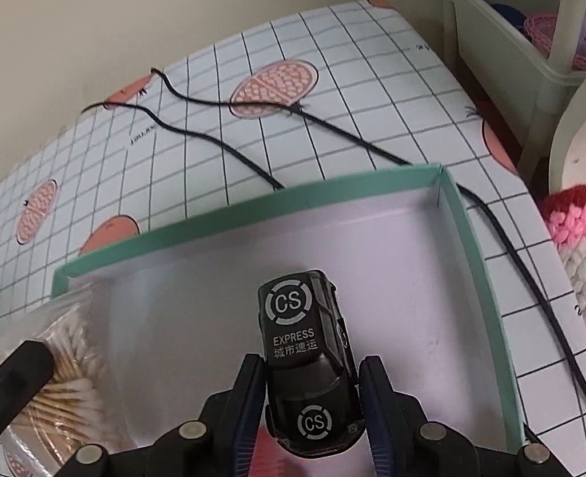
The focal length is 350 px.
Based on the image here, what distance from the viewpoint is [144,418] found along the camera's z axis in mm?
156

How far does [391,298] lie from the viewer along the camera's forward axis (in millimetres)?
149

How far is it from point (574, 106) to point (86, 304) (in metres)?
0.239

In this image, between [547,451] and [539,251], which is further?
[539,251]

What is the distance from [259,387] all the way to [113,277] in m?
0.140

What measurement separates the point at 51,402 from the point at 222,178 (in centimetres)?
15.9

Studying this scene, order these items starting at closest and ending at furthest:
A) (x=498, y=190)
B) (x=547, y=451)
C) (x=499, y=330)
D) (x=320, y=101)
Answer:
(x=547, y=451) < (x=499, y=330) < (x=498, y=190) < (x=320, y=101)

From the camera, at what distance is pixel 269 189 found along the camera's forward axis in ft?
0.661

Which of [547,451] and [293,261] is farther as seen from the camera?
[293,261]

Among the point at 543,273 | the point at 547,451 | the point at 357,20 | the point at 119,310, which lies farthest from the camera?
the point at 357,20

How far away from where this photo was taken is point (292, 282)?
12.8cm

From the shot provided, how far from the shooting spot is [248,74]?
26.4cm

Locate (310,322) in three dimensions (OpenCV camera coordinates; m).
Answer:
(0.006, 0.028, 0.116)

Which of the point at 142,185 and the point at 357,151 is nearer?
the point at 357,151

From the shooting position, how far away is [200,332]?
0.167 metres

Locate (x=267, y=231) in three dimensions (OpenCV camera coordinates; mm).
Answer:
(-13, -4, 174)

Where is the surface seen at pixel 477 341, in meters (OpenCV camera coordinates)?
(0.073, 0.039, 0.121)

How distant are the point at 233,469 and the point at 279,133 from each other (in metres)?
0.195

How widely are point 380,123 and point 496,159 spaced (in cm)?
7.3

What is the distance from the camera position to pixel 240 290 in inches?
6.74

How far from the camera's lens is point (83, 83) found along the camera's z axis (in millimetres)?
349

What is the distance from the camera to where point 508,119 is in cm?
28.1

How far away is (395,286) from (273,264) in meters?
0.060
